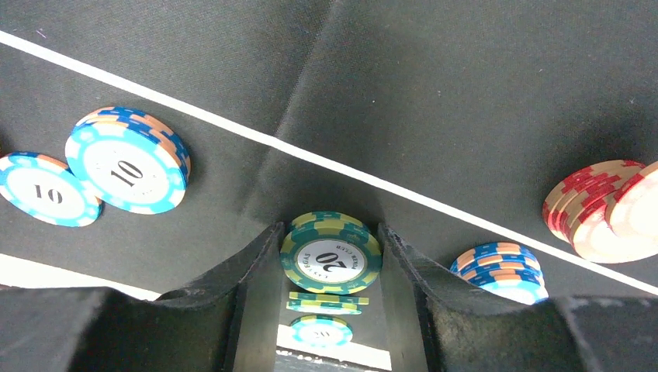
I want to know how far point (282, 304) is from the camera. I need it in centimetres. 6.9 cm
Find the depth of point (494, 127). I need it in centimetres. 11.5 cm
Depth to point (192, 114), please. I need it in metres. 0.116 m
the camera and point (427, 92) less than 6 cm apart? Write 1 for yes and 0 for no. 0
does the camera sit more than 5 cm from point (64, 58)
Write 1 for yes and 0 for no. 1
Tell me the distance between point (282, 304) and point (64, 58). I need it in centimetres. 10.5 cm
